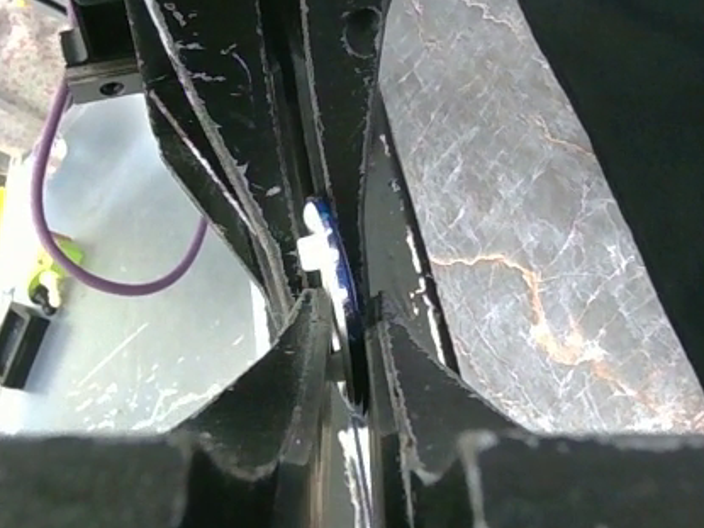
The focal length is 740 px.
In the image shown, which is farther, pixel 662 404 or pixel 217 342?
pixel 217 342

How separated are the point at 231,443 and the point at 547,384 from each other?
0.25 metres

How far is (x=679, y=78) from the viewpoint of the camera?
29.7 cm

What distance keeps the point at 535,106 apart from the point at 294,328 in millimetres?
269

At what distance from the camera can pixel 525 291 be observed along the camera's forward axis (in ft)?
1.07

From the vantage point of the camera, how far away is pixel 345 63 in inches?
5.45

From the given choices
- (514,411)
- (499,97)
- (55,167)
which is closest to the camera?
(514,411)

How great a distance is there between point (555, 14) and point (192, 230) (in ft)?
1.04

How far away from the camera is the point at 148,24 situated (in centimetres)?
14.8

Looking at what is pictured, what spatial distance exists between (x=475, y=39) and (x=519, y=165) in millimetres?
92

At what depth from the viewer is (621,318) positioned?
29.0 cm

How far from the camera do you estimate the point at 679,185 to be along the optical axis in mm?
284

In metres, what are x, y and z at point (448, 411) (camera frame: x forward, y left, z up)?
(0.086, -0.011, -0.017)

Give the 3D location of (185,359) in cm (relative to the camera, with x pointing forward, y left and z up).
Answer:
(50.7, 11.3, -6.4)

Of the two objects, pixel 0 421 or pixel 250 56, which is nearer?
pixel 250 56

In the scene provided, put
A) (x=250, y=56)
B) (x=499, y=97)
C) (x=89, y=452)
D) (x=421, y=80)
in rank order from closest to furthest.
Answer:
(x=89, y=452), (x=250, y=56), (x=499, y=97), (x=421, y=80)

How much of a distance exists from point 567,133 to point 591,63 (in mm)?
34

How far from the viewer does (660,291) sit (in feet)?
0.91

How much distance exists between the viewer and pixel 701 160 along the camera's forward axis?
11.02 inches

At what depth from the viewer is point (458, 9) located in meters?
0.42

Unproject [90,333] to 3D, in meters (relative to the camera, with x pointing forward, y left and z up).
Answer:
(0.629, 0.222, -0.058)

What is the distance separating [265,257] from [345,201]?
0.03 metres

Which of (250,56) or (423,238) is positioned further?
(423,238)
